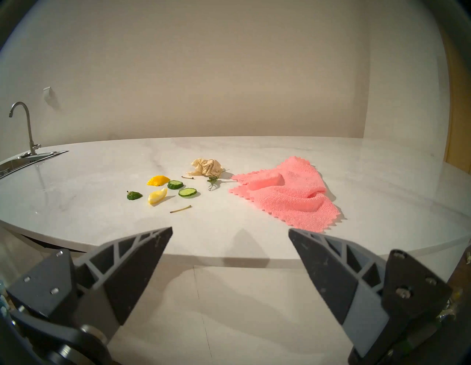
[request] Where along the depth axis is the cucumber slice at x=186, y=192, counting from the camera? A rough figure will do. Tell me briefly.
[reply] Estimated at 278 millimetres.
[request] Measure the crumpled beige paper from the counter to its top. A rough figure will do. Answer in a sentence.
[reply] I'd say 29 millimetres.
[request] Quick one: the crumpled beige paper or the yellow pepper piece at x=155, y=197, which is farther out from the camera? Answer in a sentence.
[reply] It's the crumpled beige paper.
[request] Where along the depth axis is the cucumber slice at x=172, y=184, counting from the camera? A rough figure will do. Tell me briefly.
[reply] Somewhere near 300 millimetres.
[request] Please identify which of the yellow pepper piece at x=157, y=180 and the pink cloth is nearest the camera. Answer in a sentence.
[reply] It looks like the pink cloth is nearer.
